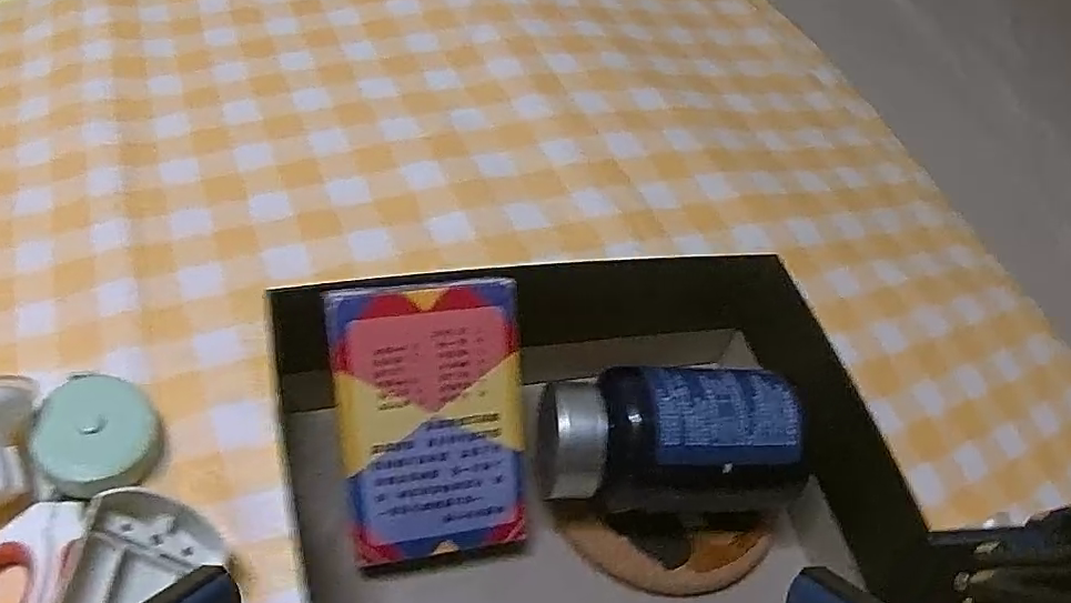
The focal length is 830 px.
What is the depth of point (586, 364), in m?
0.338
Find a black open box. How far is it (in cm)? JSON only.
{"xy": [815, 370], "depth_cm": 29.8}
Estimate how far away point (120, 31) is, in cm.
43.5
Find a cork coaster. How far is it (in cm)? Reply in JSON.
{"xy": [670, 559], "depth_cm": 29.3}
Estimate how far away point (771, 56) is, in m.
0.566
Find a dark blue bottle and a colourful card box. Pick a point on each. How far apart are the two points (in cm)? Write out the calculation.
Dark blue bottle: pixel (679, 435), depth ≈ 26.5 cm
Colourful card box: pixel (430, 426), depth ≈ 26.5 cm
Offset across the image ≈ 8.1 cm
Depth offset = 26.5 - 26.5 = 0.0 cm
Total distance = sqrt(offset across the image^2 + depth offset^2) = sqrt(8.1^2 + 0.0^2) = 8.1 cm
